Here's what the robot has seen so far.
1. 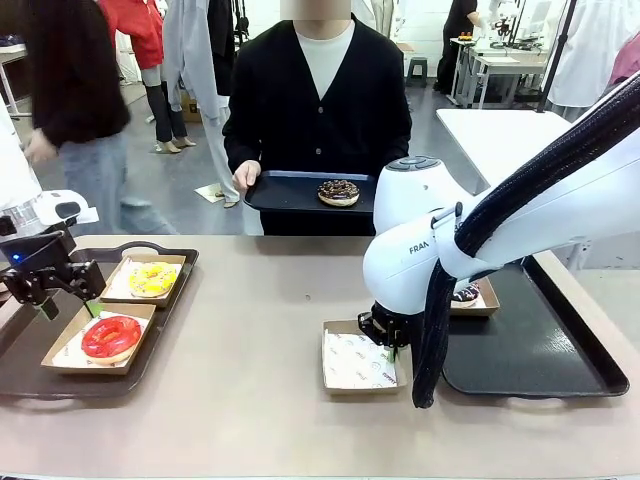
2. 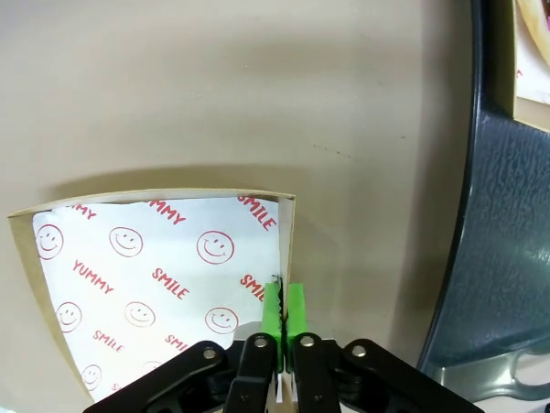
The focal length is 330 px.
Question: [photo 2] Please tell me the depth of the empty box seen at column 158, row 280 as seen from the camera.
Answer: 15 cm

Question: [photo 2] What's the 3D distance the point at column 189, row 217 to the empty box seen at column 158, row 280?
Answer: 4 cm

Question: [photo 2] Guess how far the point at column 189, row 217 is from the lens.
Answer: 14 cm

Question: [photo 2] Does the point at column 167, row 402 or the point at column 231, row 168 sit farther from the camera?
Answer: The point at column 231, row 168

